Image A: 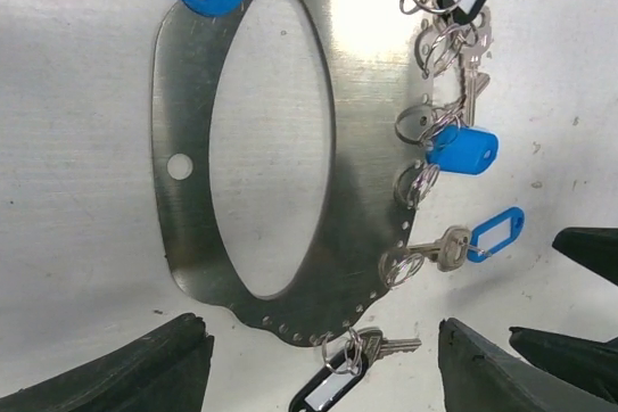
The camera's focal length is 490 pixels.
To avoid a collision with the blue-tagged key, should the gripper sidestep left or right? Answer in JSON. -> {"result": "left"}
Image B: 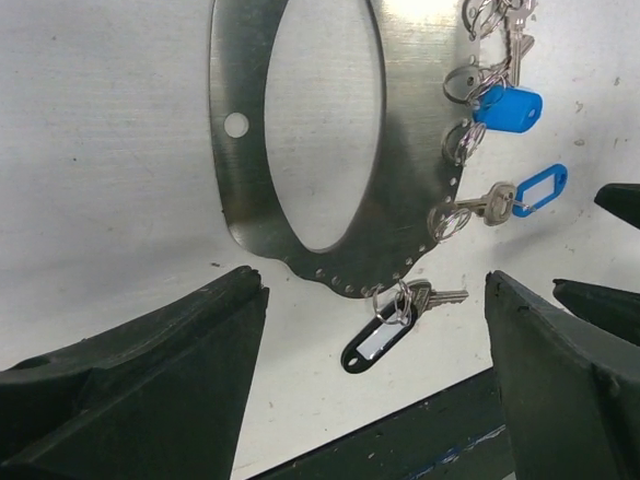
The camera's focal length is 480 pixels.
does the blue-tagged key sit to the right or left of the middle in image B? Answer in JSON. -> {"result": "right"}
